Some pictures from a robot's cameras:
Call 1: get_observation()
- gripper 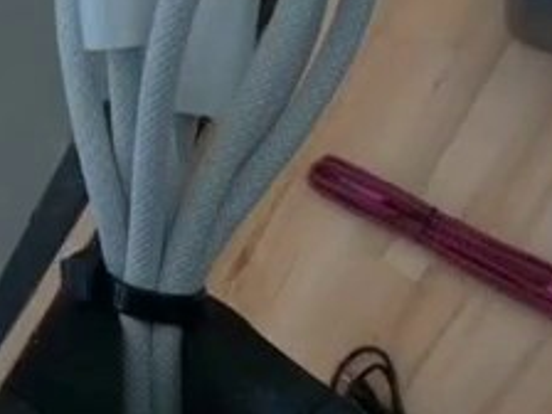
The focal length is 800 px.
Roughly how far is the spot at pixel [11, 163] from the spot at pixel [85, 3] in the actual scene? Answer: 149.3 cm
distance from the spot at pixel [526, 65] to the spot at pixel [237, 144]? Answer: 42.0 cm
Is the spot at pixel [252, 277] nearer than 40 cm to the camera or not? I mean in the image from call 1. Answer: No
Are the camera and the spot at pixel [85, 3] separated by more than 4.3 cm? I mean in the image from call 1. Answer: Yes
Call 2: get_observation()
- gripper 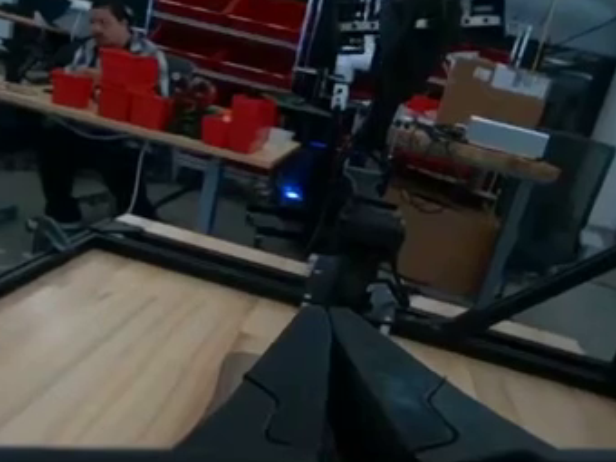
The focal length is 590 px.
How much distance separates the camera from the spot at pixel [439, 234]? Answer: 252.4 cm
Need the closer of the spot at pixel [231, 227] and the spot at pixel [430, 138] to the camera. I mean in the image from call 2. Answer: The spot at pixel [430, 138]
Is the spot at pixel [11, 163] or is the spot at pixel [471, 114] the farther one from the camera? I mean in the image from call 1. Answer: The spot at pixel [11, 163]
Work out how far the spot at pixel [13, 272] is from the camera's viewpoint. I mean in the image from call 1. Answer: 145.7 cm
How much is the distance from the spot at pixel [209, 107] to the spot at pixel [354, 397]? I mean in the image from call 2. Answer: 249.7 cm
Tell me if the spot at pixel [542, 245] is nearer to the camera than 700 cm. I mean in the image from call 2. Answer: Yes
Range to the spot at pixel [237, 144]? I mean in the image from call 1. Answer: 9.6 cm
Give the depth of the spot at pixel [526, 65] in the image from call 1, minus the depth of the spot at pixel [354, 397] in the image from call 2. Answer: 40.3 cm
